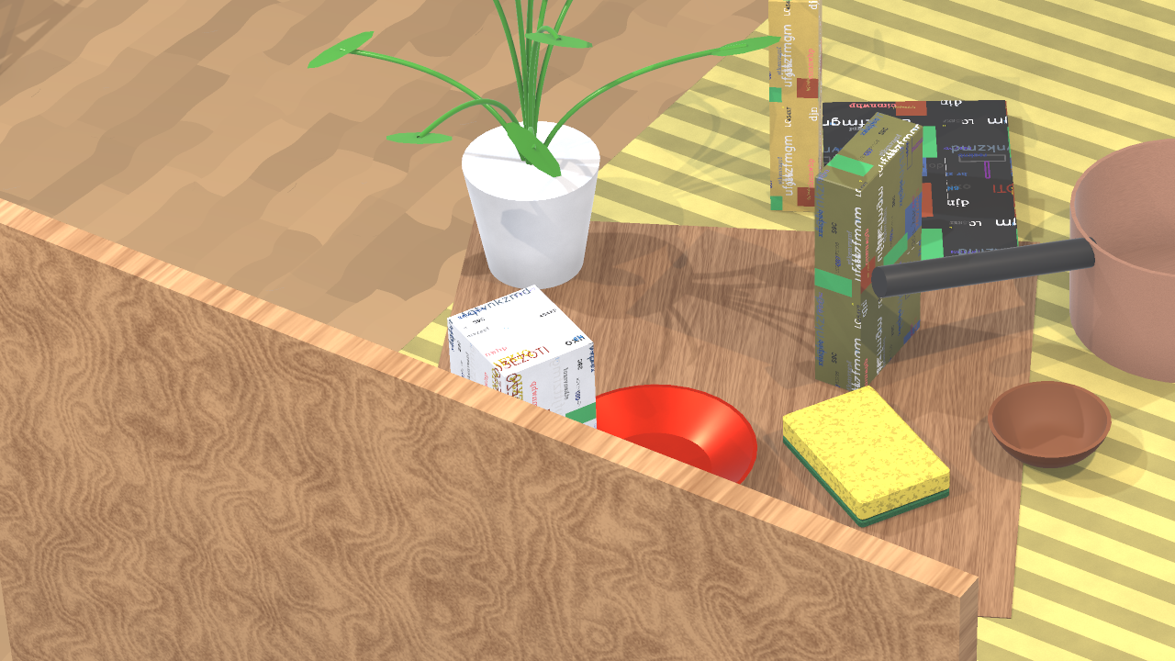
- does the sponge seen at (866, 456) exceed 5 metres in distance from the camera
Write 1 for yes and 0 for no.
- 0
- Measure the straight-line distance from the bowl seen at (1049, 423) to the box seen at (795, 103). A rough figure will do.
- 0.3 metres
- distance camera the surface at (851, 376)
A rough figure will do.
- 3.2 metres
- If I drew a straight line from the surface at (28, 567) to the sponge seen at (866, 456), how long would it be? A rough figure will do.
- 0.6 metres
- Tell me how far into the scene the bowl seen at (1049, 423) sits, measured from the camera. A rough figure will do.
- 3.1 metres
